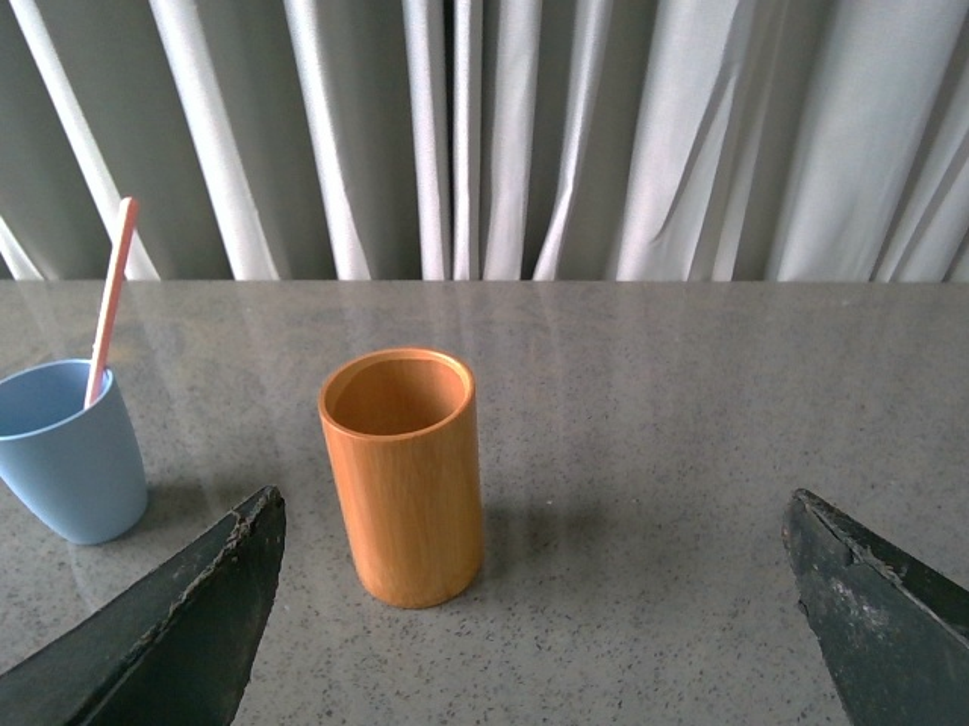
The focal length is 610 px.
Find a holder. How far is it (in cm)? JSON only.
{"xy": [403, 472], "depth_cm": 28.9}
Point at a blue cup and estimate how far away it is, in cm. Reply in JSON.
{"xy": [74, 449], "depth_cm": 34.3}
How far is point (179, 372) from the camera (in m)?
0.558
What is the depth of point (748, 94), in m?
0.574
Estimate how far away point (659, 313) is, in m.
0.633
